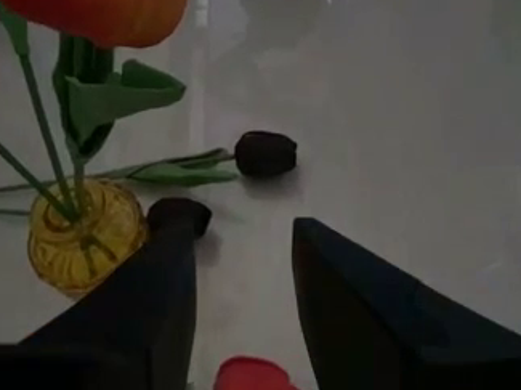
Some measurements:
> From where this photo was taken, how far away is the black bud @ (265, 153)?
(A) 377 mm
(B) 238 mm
A
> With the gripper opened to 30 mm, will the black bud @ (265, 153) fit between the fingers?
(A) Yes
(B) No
B
